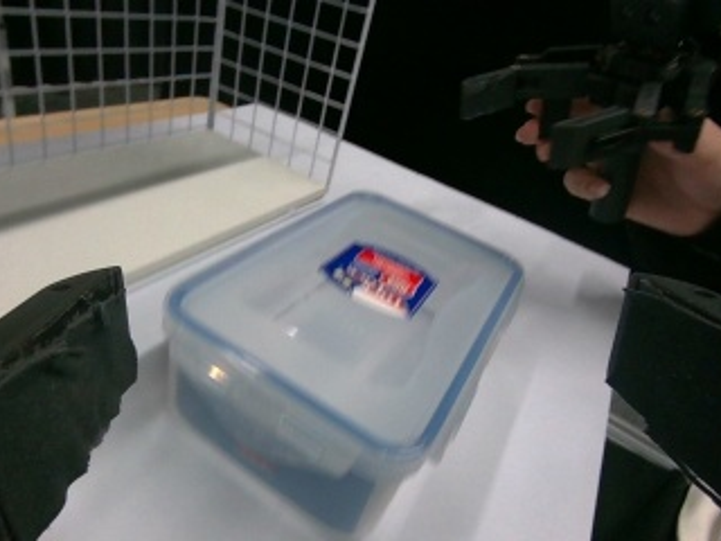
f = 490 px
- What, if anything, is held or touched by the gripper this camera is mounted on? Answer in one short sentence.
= The gripper isn't holding or touching anything.
- Is it more than 0.1 m from the camera to the box at (343, 327)? Write 1 for yes and 0 for no.
= 1
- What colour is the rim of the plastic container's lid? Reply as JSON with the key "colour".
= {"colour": "blue"}
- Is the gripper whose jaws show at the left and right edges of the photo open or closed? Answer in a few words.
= It is open.
- I need to know which is nearer the camera, the surface at (251, 210) or the surface at (411, 355).
= surface at (411, 355)
- Give me the direct distance from the surface at (411, 355) to the box at (343, 327). In meters, please.
= 0.031
- Is the surface at (438, 508) farther from the camera than the surface at (706, 404), or is it the other way around?
= surface at (438, 508)
